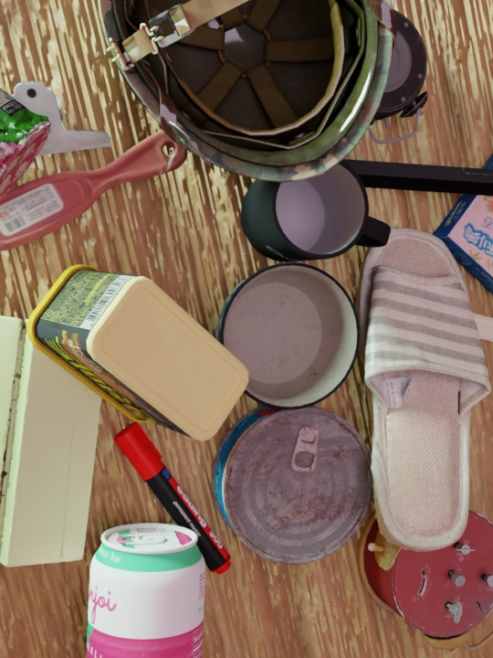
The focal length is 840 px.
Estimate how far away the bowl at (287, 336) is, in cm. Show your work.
Opposite edges: (287, 263), (287, 408)
Physical span ≈ 11.8 cm
Span in the image = 408 - 263 = 145 px
Distance from the camera = focal length × physical span / span in the image = 840 × 11.8 / 145 = 68.4 cm
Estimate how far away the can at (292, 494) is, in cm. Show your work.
Opposite edges: (213, 487), (372, 487)
Physical span ≈ 13.3 cm
Span in the image = 372 - 213 = 159 px
Distance from the camera = focal length × physical span / span in the image = 840 × 13.3 / 159 = 70.3 cm
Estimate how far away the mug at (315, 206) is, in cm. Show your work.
Opposite edges: (242, 229), (367, 204)
Physical span ≈ 10.2 cm
Span in the image = √((367 - 242)² + (229 - 204)²) = 127 px
Distance from the camera = focal length × physical span / span in the image = 840 × 10.2 / 127 = 67.5 cm
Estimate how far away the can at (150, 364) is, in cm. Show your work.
Opposite edges: (55, 282), (228, 416)
Physical span ≈ 15.9 cm
Span in the image = √((228 - 55)² + (416 - 282)²) = 219 px
Distance from the camera = focal length × physical span / span in the image = 840 × 15.9 / 219 = 61.0 cm
